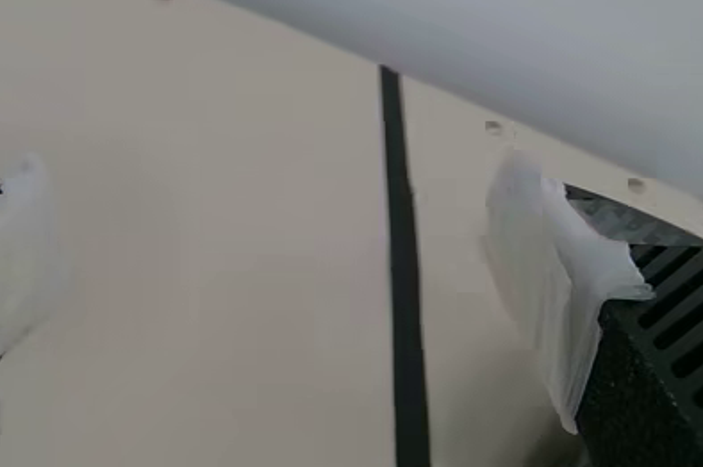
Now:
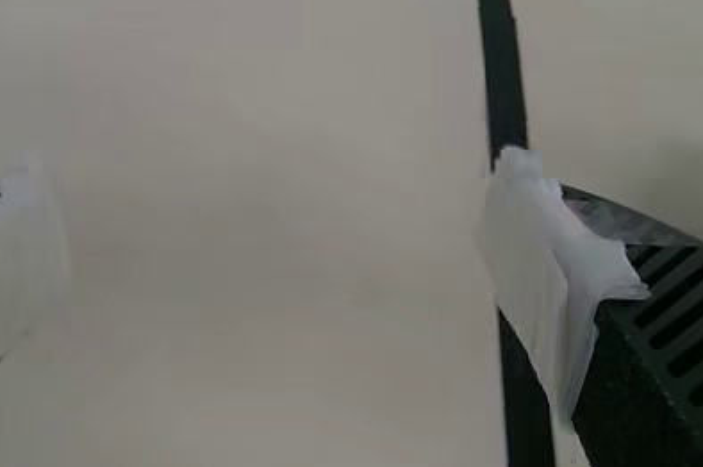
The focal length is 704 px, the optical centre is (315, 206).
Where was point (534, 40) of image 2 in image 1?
[428, 212]
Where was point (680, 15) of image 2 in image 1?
hidden
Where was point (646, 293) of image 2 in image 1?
on the gripper
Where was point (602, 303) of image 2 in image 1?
on the gripper
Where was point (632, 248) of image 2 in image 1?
on the gripper
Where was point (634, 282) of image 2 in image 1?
on the gripper
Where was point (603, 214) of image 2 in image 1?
on the gripper
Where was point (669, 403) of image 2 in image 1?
on the gripper
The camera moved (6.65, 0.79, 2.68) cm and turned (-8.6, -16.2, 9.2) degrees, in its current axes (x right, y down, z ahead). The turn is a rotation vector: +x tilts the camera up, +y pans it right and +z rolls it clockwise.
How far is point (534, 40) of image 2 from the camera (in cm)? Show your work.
Same point in image 1: (428, 212)
Lens distortion: small
Without the rotation = (428, 212) rotated by (8.6, 16.2, -9.2) degrees = (641, 64)
Shift in x = 641 - 534 = 107 px
Pixels from centre = 641 - 315 = 326 px
Depth = (focal length · move right - pixels from centre · move ahead) / shift = (704 · 6.65 - 326 · 2.68) / 107 = (4681.6 - 873.68) / 107 = 3807.92 / 107 = 35.6 cm
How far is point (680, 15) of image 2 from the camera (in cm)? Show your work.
Same point in image 1: hidden, so can't triangulate
Depth ≈ 38.8 cm
